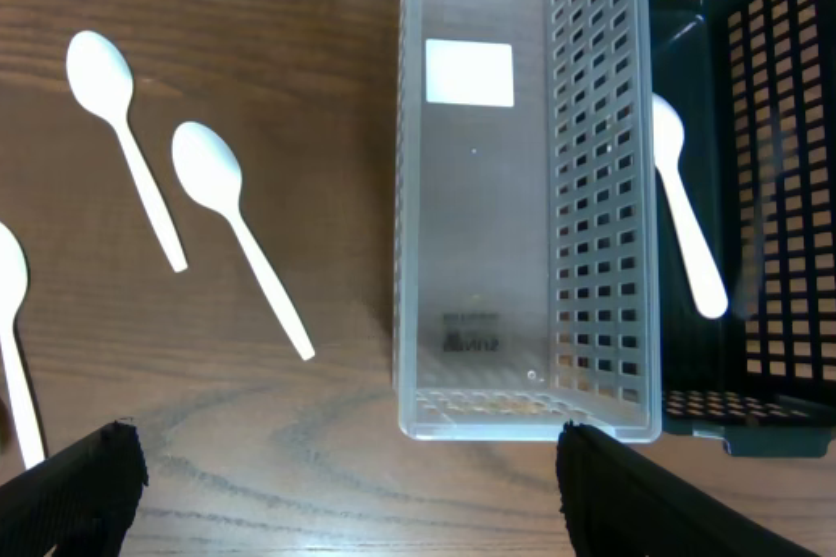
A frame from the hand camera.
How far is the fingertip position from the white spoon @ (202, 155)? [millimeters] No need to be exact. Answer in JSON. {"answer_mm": 273}
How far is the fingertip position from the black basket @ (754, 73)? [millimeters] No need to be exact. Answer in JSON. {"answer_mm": 392}
